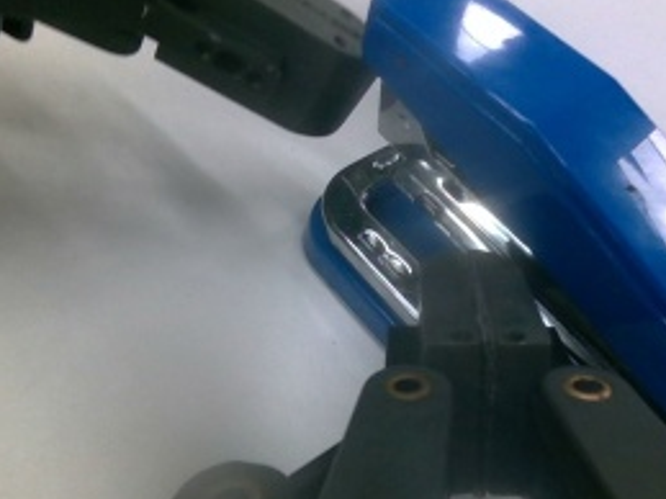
The spot at pixel column 32, row 477 vs the spot at pixel column 88, row 217: is the first one nearer the camera?
A. Yes B. No
A.
Which of these two is further from the camera: the spot at pixel column 14, row 294, the spot at pixel column 140, row 39?
A. the spot at pixel column 140, row 39 B. the spot at pixel column 14, row 294
B.
The spot at pixel column 621, row 60 or the spot at pixel column 91, row 453, farther from camera?
A. the spot at pixel column 91, row 453 B. the spot at pixel column 621, row 60
B.
is the spot at pixel column 615, row 261 closer than 3.4 cm to the camera
A. No B. Yes
A.
What's the spatial distance between the spot at pixel column 88, row 217 and the spot at pixel column 32, row 477?
A. 6.2 cm B. 3.7 cm
A.
